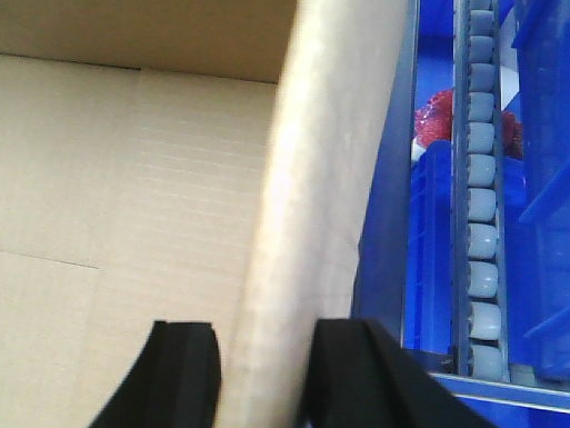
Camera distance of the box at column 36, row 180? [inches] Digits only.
13.5
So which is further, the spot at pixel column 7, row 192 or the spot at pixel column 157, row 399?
spot at pixel column 7, row 192
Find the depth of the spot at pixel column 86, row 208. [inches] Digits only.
13.2
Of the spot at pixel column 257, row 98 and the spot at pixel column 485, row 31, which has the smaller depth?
spot at pixel column 257, row 98
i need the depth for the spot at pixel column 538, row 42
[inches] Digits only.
19.7
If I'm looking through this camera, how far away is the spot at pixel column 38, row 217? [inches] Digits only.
13.3
